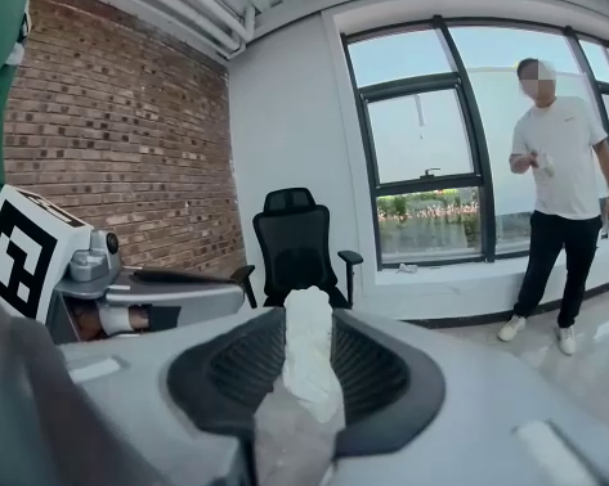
- How far off is the spot at pixel (321,91) from whoever took this picture?
- about 1189 mm
- what depth is the spot at pixel (156,165) at
- about 1004 mm
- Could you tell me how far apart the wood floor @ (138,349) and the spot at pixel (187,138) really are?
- I can't see the wood floor here.
- Do you have the trash in sight? True or false?
- true
